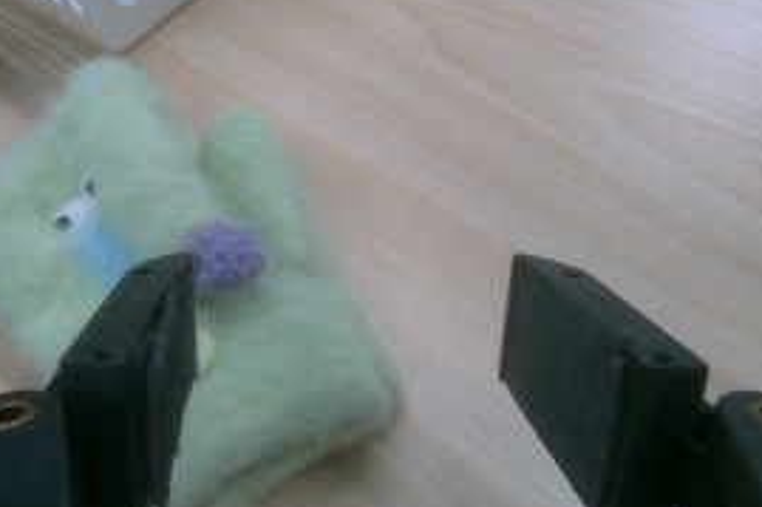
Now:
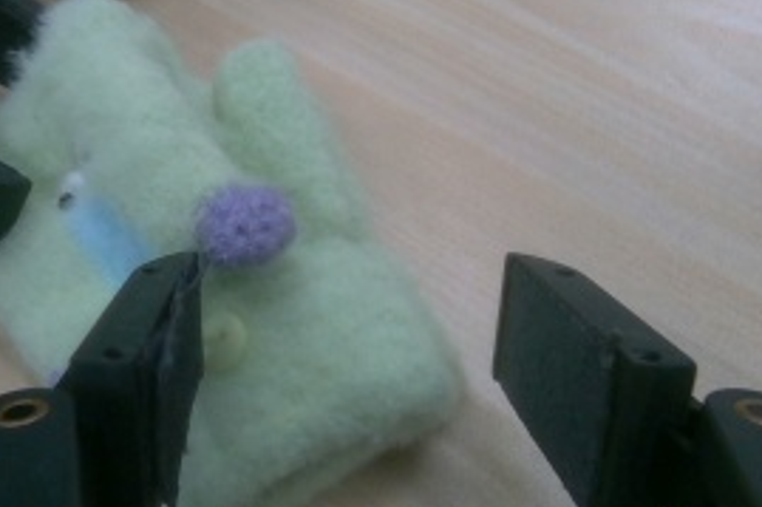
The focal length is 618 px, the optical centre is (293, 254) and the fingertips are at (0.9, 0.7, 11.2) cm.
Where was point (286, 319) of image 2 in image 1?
[250, 337]
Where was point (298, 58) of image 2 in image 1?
[271, 115]
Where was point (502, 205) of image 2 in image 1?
[441, 245]
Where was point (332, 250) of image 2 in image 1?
[292, 282]
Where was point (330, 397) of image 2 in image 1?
[284, 403]
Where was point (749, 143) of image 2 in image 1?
[648, 196]
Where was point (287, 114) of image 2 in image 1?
[260, 169]
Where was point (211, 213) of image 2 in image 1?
[198, 241]
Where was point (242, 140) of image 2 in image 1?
[222, 189]
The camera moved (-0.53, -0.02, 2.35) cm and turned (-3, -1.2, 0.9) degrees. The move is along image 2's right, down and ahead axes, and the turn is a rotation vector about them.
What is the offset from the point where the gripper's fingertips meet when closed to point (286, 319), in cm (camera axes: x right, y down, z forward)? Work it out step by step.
Same point in image 1: (250, 337)
Lens distortion: small
Without the rotation = (250, 337) rotated by (3, 1.2, -0.9) degrees = (264, 305)
Shift in x = 264 − 286 = -22 px
Pixels from centre = 264 − 293 = -29 px
Depth = (focal length × move right − pixels from centre × move ahead) / shift = (618 × (-0.53) − (-29) × 2.35) / (-22) = (-327.54 − (-68.15)) / (-22) = -259.39 / (-22) = 11.8 cm
Right of the camera = (x − centre x) × depth / focal length = (286 − 293) × 11.8 / 618 = -0.1 cm
Down from the camera = (y − centre y) × depth / focal length = (319 − 254) × 11.8 / 618 = 1.2 cm
From the fingertips = (right, down, depth) − fingertips = (-0.1, 1.2, 11.8) − (0.9, 0.7, 11.2) = (-1.0, 0.5, 0.6) cm
Is that point where the fingertips would close? yes
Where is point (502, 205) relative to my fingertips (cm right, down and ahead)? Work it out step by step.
Same point in image 1: (441, 245)
Lens distortion: small
Without the rotation = (441, 245) rotated by (3, 1.2, -0.9) degrees = (455, 210)
Shift in x = 455 − 502 = -47 px
Pixels from centre = 455 − 293 = 162 px
Depth = (focal length × move right − pixels from centre × move ahead) / shift = (618 × (-0.53) − 162 × 2.35) / (-47) = (-327.54 − 380.7) / (-47) = -708.24 / (-47) = 15.1 cm
Right of the camera = (x − centre x) × depth / focal length = (502 − 293) × 15.1 / 618 = 5.1 cm
Down from the camera = (y − centre y) × depth / focal length = (205 − 254) × 15.1 / 618 = -1.2 cm
From the fingertips = (right, down, depth) − fingertips = (5.1, -1.2, 15.1) − (0.9, 0.7, 11.2) = (4.2, -1.9, 3.9) cm
Is that point where the fingertips would close? no
